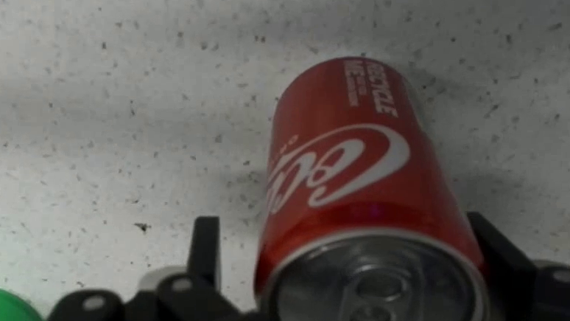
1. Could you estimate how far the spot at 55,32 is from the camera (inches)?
8 in.
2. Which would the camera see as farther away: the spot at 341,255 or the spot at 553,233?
The spot at 553,233.
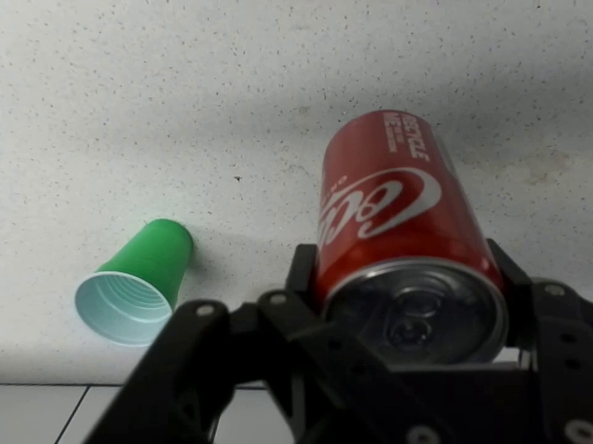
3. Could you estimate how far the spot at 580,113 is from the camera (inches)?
15 in.
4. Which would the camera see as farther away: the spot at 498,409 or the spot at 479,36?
The spot at 479,36.
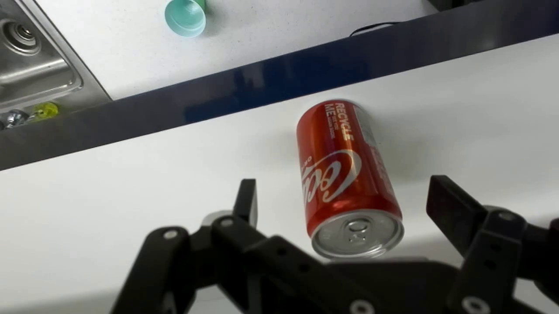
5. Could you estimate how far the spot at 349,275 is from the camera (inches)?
3 in.
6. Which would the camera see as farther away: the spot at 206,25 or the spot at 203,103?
The spot at 206,25.
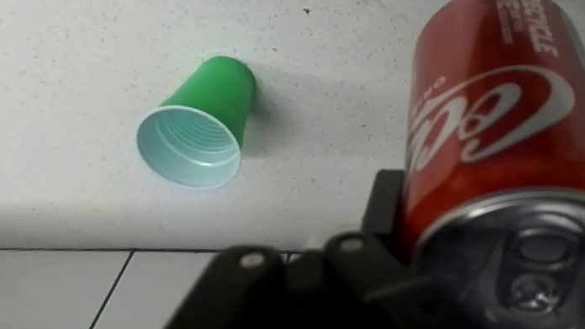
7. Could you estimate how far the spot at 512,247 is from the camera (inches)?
5 in.
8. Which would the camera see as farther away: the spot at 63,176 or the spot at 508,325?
The spot at 63,176.
